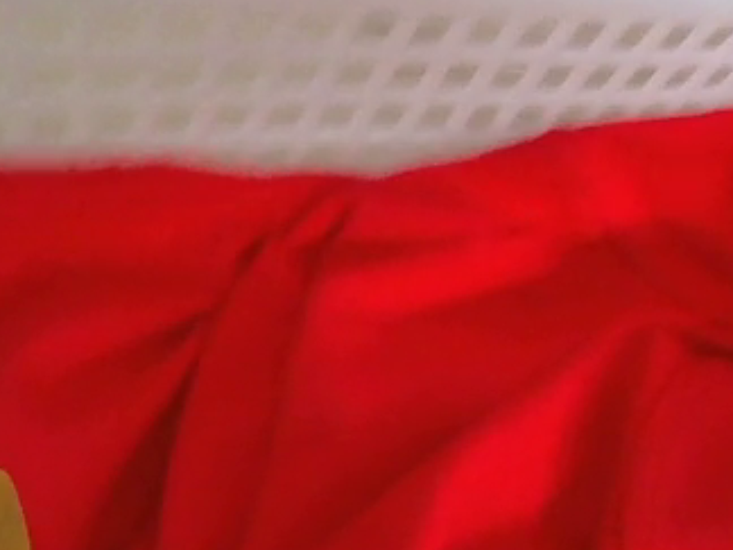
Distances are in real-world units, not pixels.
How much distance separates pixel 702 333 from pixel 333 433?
0.372 feet

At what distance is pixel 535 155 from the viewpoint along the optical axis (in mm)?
247

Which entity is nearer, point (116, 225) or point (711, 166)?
point (116, 225)

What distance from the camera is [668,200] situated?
0.849 ft

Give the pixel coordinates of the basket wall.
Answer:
[408,57]

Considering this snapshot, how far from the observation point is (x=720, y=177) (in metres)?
0.26

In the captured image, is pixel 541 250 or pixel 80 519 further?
pixel 541 250

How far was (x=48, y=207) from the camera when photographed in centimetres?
21.6

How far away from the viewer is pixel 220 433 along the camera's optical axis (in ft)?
0.69

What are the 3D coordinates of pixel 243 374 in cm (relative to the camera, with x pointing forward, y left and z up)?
(21.8, 2.9, -2.3)

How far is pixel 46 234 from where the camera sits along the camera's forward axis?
0.704 feet

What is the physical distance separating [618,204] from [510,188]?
0.04 metres

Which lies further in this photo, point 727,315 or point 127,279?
point 727,315

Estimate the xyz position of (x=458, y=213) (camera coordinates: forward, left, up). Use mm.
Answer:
(243, -26, 17)

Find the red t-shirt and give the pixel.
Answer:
(473, 385)

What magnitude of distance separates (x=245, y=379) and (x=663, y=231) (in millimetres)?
131

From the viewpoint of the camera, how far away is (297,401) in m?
0.22

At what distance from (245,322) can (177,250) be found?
25mm

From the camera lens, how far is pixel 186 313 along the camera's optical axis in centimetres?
22.2
